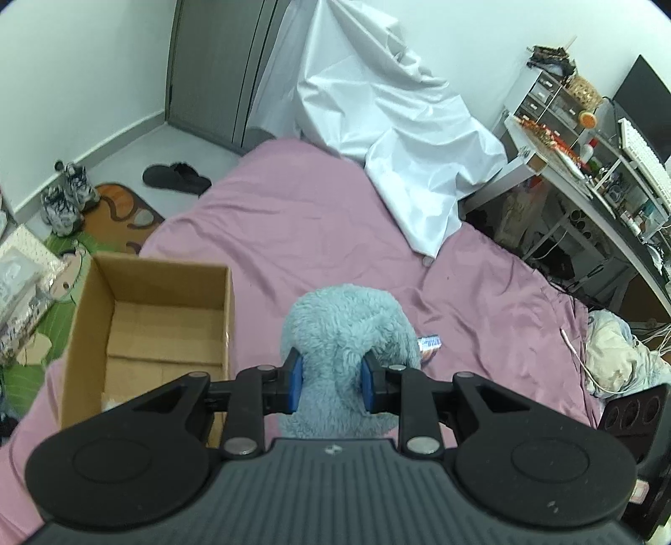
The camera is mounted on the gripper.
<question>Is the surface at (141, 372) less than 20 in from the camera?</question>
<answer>yes</answer>
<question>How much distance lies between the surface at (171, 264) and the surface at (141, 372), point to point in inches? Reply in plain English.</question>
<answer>Around 5.2 in, point to point.</answer>
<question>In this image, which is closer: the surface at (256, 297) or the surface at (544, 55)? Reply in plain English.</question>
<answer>Closer: the surface at (256, 297)</answer>
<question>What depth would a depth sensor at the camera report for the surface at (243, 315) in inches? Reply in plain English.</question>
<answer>Roughly 14.9 in.</answer>
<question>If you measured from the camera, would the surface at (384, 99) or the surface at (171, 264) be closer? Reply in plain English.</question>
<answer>Going with the surface at (171, 264).</answer>
